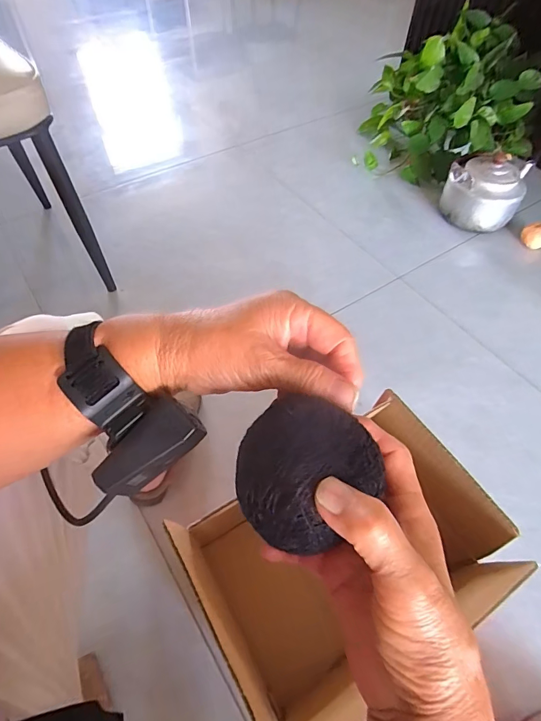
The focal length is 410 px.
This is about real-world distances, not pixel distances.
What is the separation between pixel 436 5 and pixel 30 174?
149.5 cm

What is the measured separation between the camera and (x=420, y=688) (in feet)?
0.592

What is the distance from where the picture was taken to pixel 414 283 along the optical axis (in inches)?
41.86

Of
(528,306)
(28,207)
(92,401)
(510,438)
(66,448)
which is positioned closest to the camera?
(92,401)

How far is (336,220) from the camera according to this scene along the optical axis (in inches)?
46.19

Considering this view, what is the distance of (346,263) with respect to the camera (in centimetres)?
106.5

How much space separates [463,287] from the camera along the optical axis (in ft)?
3.549

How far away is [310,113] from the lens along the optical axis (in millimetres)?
1749

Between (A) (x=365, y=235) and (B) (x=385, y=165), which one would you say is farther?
(B) (x=385, y=165)

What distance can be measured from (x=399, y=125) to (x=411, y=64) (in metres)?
0.177

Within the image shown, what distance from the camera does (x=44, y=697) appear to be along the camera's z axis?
265mm

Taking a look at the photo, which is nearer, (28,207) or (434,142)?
(28,207)

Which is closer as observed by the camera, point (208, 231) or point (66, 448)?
point (66, 448)

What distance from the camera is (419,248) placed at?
1149mm

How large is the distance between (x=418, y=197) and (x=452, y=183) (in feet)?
0.469

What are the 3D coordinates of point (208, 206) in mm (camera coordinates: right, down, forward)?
(-190, -477, 1259)

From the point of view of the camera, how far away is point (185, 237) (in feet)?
3.993

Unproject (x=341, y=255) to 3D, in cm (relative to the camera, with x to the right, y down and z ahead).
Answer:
(18.7, -27.9, 108.7)

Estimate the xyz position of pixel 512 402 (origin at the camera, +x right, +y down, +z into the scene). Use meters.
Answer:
(0.516, 0.088, 0.884)

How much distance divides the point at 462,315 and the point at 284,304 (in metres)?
0.897

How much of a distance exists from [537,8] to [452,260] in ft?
2.738

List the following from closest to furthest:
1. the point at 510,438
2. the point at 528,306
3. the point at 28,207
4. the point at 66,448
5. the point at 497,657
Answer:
the point at 66,448 < the point at 497,657 < the point at 510,438 < the point at 528,306 < the point at 28,207

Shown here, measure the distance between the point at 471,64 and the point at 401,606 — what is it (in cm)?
150.9
